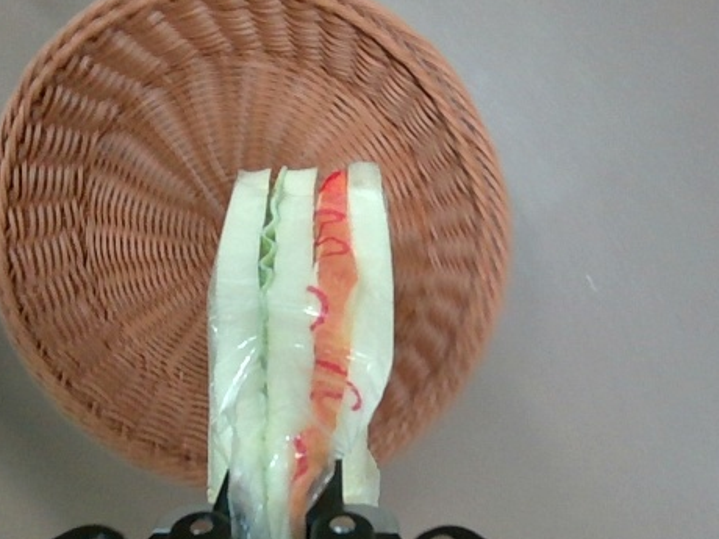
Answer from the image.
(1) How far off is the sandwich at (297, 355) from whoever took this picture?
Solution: 15.3 cm
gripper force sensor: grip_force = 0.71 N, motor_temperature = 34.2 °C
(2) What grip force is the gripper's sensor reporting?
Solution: The sensor reports a grip force of 0.71 N.
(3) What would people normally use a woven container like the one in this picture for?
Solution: It is normally used for holding or carrying things such as bread, fruit or household items.
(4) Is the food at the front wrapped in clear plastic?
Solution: Yes, it is wrapped in clear plastic.
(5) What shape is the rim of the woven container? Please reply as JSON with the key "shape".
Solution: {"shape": "round"}
